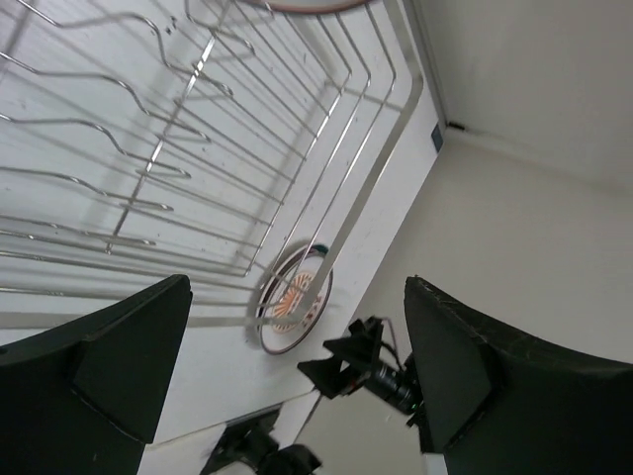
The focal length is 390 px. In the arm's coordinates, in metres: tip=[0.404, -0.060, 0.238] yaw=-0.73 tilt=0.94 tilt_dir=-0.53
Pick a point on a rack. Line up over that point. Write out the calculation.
Rack: pixel (203, 142)
Where the gripper would land: (29, 130)
Gap right in the picture ~ 0.130 m
Gap up in the picture ~ -0.062 m
Picture right, in the arm's axes = (cos(yaw), sin(yaw)) = (cos(-0.73), sin(-0.73)) = (0.745, -0.667)
Picture up, in the arm's axes = (-sin(yaw), cos(yaw)) = (0.667, 0.745)
Move = gap right * picture right + gap up * picture up = 0.130 * (0.745, -0.667) + (-0.062) * (0.667, 0.745) = (0.055, -0.133) m
Target = tip + move = (0.404, -0.060) + (0.055, -0.133) = (0.459, -0.193) m
Length of the move = sqrt(0.055**2 + (-0.133)**2) = 0.144 m
Lined up already (within 0.02 m)? 0.144 >= 0.02, so no
